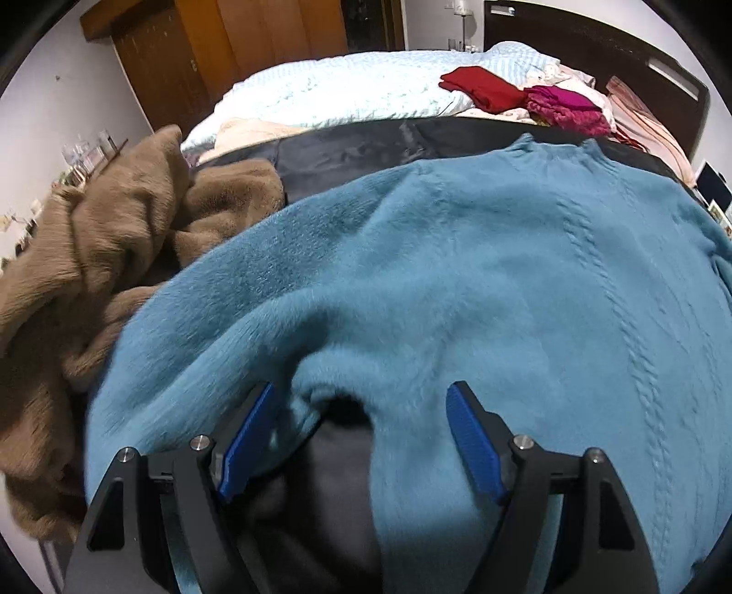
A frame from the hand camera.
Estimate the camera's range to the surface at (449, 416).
10.9cm

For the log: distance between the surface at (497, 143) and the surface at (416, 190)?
16.7cm

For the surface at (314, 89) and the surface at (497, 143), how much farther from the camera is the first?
58.6cm

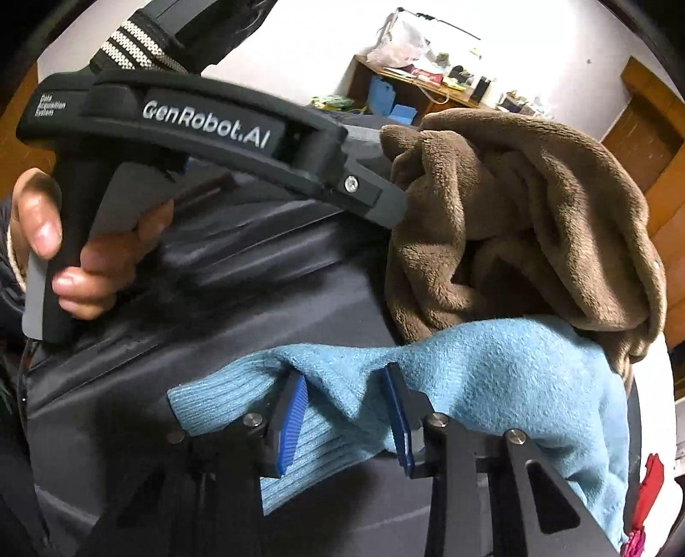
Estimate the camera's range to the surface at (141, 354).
12.1cm

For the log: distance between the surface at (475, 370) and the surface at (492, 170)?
11.2cm

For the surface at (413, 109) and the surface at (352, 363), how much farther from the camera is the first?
98.0cm

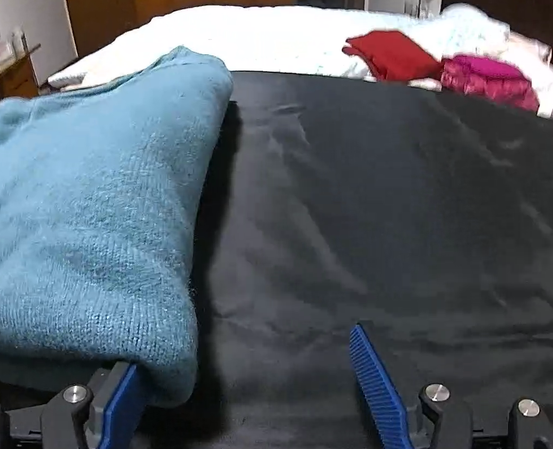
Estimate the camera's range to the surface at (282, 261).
16.6cm

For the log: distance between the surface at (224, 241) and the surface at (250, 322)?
5.1cm

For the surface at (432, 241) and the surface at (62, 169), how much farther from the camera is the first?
4.4cm

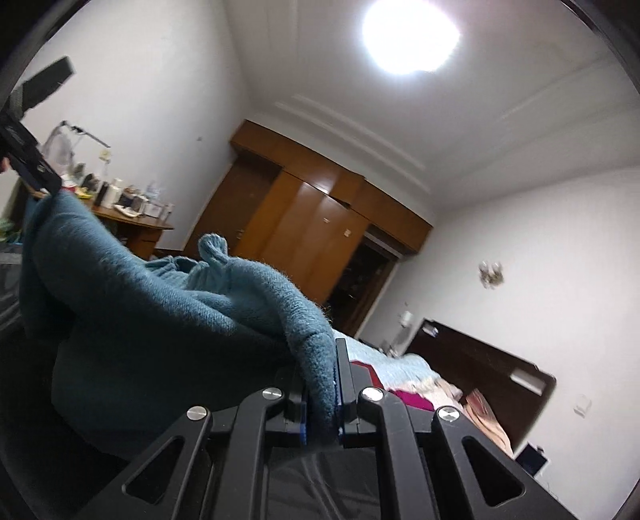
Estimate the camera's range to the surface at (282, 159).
319.9cm

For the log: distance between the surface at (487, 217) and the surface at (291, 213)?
254.6cm

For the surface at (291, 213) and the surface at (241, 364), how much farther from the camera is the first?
319.6cm

